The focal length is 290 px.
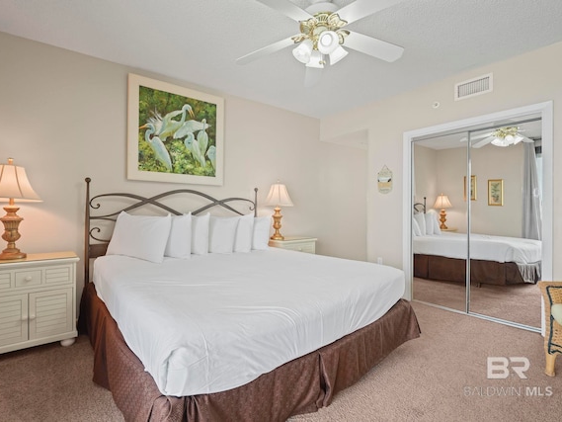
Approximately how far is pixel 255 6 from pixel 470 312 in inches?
146

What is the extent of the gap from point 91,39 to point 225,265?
7.73 ft

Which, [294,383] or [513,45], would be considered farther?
[513,45]

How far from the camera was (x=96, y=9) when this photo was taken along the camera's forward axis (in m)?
2.17

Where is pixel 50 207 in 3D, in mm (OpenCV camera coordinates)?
(-2166, -37, 2647)

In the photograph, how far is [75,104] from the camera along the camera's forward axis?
2759 millimetres

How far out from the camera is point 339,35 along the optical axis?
210 cm

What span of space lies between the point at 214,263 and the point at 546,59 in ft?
11.8

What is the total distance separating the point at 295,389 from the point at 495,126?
3.29 meters

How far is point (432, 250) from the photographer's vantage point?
3713 millimetres

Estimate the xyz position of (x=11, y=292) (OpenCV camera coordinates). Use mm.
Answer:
(-2053, 616, 2130)

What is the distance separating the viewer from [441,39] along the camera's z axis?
8.69ft

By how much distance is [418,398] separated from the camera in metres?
1.81

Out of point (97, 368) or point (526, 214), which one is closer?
point (97, 368)

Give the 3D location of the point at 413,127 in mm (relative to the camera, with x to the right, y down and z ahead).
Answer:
(1680, -1059, 3787)

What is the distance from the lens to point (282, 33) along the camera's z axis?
252cm

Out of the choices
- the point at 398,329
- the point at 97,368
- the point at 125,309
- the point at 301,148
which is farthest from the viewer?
the point at 301,148

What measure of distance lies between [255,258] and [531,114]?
302 centimetres

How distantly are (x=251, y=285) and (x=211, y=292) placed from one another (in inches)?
10.9

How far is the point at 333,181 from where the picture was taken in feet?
17.4

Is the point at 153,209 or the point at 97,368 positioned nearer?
the point at 97,368

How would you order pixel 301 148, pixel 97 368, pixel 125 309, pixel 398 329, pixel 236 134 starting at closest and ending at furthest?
pixel 125 309, pixel 97 368, pixel 398 329, pixel 236 134, pixel 301 148

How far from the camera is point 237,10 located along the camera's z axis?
223cm
